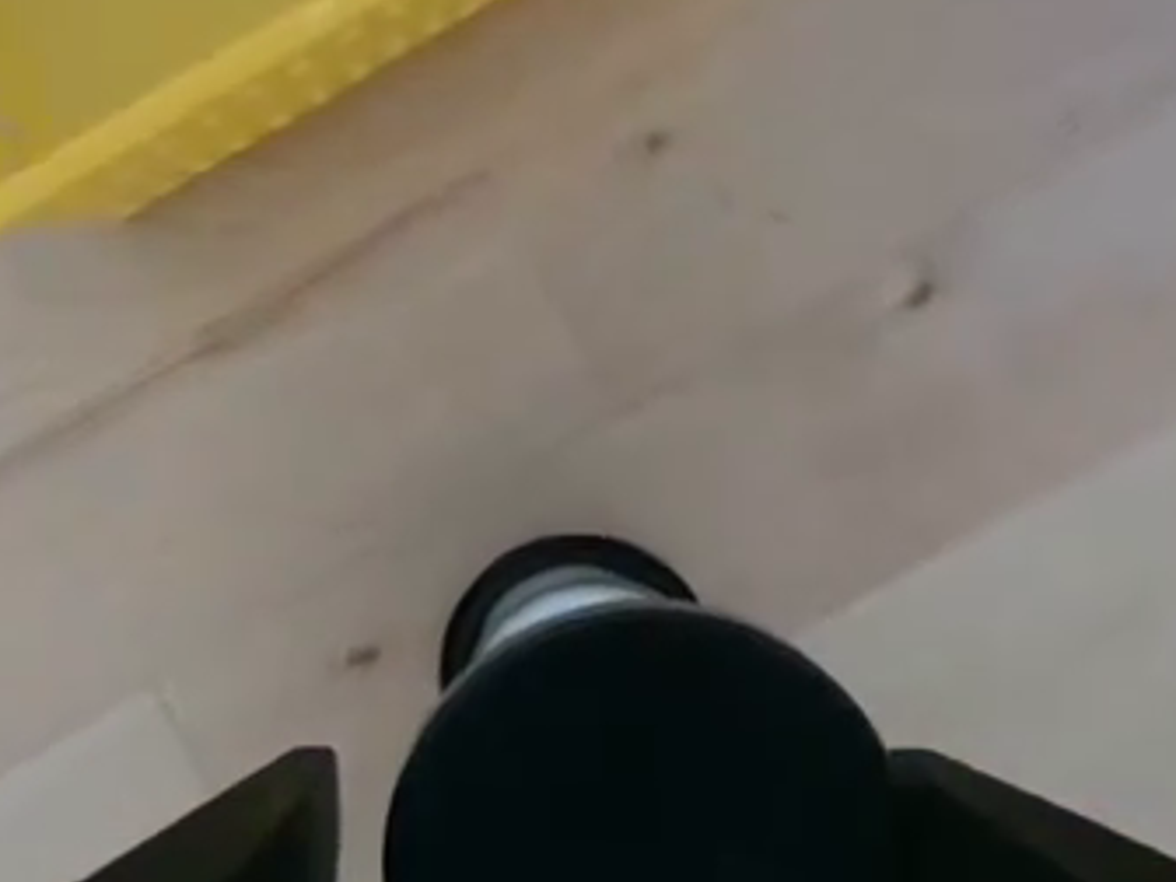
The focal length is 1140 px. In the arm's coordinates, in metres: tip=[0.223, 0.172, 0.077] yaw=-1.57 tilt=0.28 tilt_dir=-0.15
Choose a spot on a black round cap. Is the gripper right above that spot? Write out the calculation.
Black round cap: at (645, 827)
Spot straight below the gripper: (607, 788)
Gap right in the image ~ 0.001 m
Gap up in the image ~ 0.001 m
Image right, in the arm's axes = (cos(yaw), sin(yaw)) = (cos(-1.57), sin(-1.57)) = (0.001, -1.000)
Image up, in the arm's axes = (-sin(yaw), cos(yaw)) = (1.000, 0.001)
Move = gap right * image right + gap up * image up = 0.001 * (0.001, -1.000) + 0.001 * (1.000, 0.001) = (0.001, -0.001) m
Goal = tip + move = (0.223, 0.172) + (0.001, -0.001) = (0.224, 0.171) m
Distance to move = sqrt(0.001**2 + (-0.001)**2) = 0.001 m
Lined up (within 0.02 m)? 0.001 < 0.02, so yes
